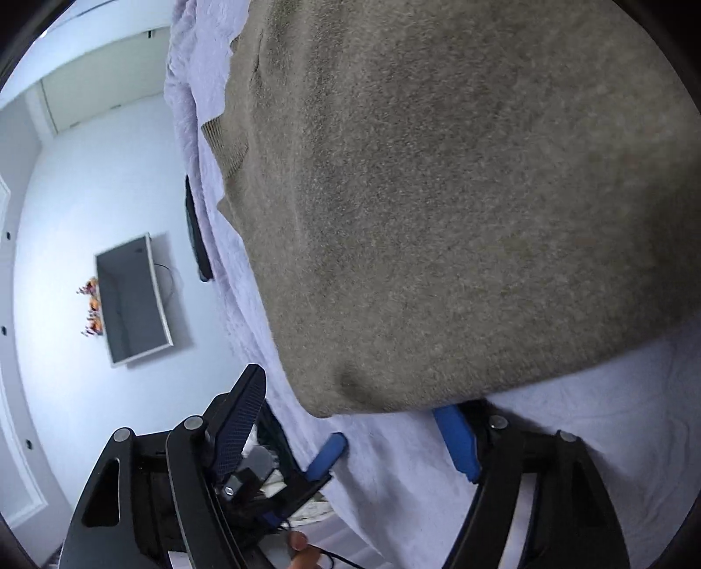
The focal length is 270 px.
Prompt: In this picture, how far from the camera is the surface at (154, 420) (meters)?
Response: 1.106 meters

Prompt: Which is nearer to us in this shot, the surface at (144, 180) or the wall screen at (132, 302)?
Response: The wall screen at (132, 302)

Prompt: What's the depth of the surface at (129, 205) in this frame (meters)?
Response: 1.333 meters

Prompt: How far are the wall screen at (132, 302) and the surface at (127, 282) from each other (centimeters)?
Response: 13.7 centimeters

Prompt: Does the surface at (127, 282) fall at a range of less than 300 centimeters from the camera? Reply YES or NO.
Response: YES

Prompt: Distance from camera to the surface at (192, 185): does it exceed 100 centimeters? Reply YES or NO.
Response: NO

